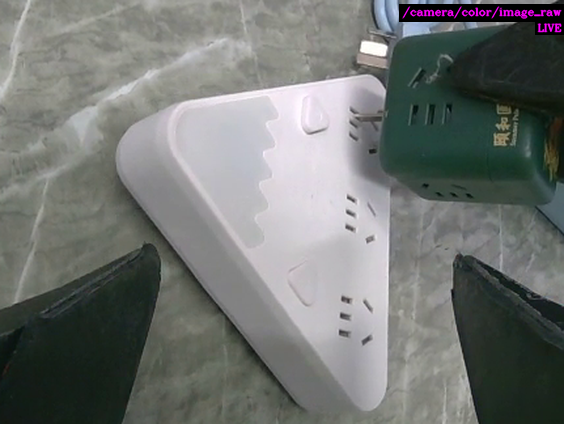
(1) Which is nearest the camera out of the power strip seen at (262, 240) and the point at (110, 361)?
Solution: Should be the point at (110, 361).
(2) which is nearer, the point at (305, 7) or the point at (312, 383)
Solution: The point at (312, 383).
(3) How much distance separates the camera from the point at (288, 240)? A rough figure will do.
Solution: Approximately 177 millimetres.
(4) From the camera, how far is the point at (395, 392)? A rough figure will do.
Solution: The camera is 245 millimetres from the point at (395, 392).
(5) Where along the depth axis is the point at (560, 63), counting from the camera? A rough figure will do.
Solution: Around 149 millimetres.
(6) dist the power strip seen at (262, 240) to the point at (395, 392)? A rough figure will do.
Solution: It's about 124 millimetres.
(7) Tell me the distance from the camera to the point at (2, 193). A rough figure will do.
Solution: The depth is 172 millimetres.
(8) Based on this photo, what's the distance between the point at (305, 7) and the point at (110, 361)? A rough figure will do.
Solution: Somewhere around 216 millimetres.
